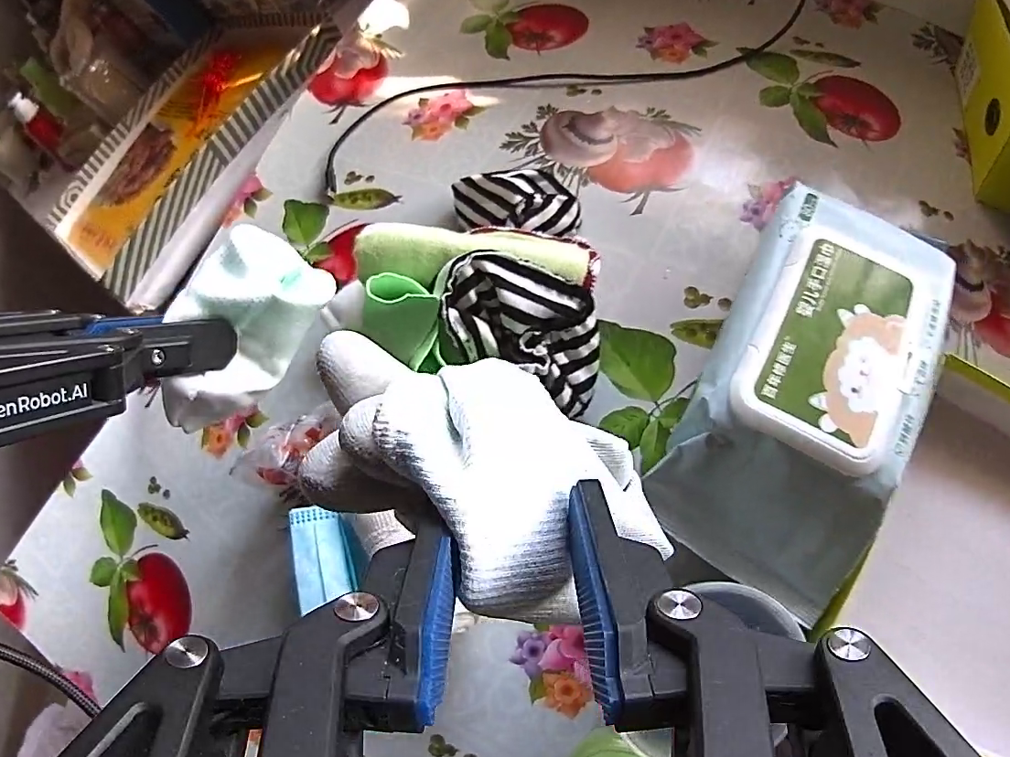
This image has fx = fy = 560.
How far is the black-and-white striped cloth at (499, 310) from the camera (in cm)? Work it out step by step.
Actual span ≈ 7.7 cm
Endpoints: (445, 281), (598, 364)
Span in pixels = √((598 - 445)² + (364 - 281)²) = 174 px
Depth = focal length · actual span / span in pixels = 560 · 7.7 / 174 = 24.8 cm
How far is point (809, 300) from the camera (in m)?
0.194
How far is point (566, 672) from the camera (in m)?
0.219
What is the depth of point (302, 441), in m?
0.255
